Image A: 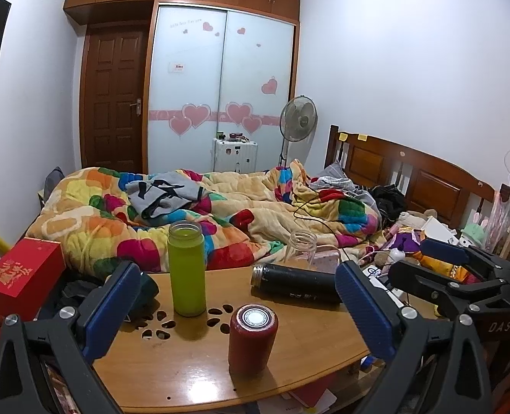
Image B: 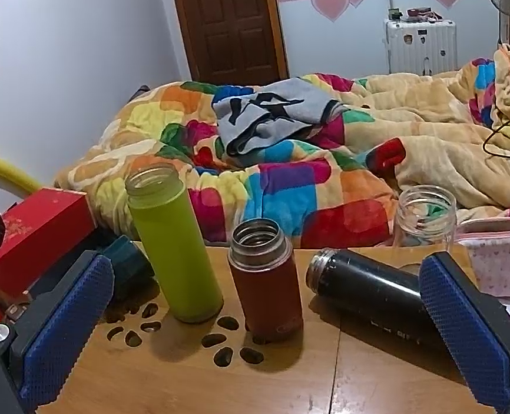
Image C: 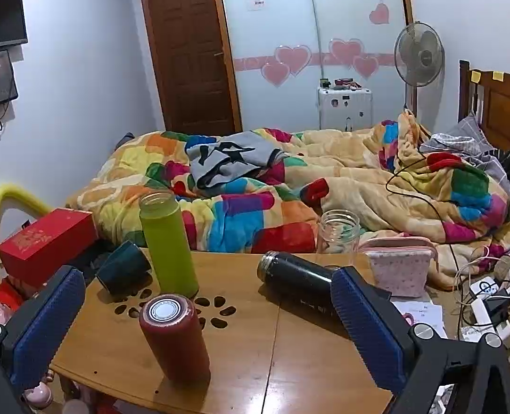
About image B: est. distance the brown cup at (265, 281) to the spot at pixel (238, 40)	277.2 centimetres
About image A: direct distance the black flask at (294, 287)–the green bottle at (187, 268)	22.8 centimetres
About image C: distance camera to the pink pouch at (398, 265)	60.2 centimetres
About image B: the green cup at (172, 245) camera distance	35.3 centimetres
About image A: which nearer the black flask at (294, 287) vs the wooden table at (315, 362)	the wooden table
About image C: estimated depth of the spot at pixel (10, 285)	60.8 centimetres
